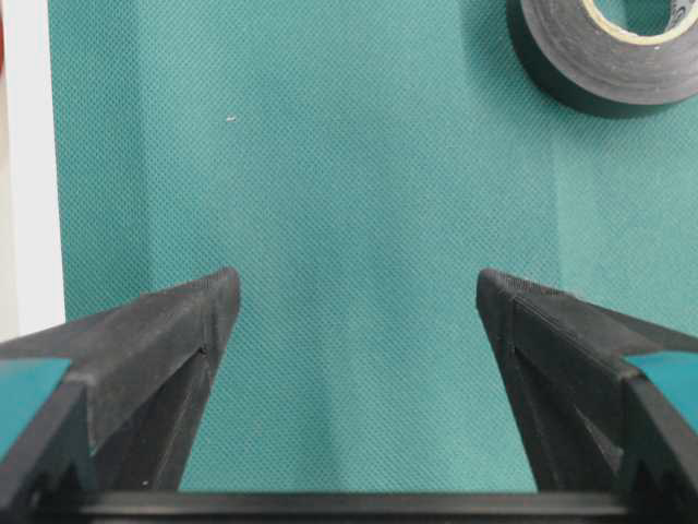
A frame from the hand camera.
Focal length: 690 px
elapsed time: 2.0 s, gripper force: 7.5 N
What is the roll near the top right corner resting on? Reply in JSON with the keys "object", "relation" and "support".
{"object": "roll of tape", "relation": "on", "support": "green cloth"}
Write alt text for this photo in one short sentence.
A gripper's two dark fingers reach over a green cloth with a roll of dark tape at the top right.
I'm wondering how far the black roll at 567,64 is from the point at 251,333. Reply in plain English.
I'd say 4.6 in.
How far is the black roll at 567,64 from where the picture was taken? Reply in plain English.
Depth: 7.5 in.
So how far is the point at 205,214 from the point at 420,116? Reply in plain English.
~2.8 in
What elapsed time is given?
2.0 s
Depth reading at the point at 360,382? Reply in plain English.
8.1 in.
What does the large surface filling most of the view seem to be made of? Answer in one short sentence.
It seems to be made of woven fabric.
